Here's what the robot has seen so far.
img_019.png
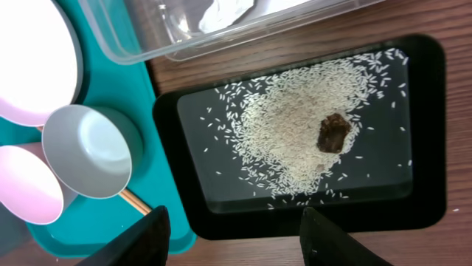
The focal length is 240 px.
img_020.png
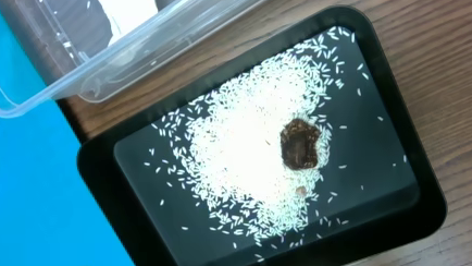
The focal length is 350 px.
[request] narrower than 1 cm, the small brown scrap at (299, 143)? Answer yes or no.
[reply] no
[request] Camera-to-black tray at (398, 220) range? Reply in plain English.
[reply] Looking through the camera, the black tray at (398, 220) is about 31.1 cm away.
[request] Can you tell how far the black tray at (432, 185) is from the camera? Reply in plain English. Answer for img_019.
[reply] The distance between the lens and the black tray at (432, 185) is 24.3 cm.
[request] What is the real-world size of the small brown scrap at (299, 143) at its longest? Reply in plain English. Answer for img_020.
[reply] The estimate for the length of the small brown scrap at (299, 143) is 4.6 cm.
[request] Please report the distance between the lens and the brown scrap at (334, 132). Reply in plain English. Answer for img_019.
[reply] The estimated depth of the brown scrap at (334, 132) from the camera is 25.3 cm.
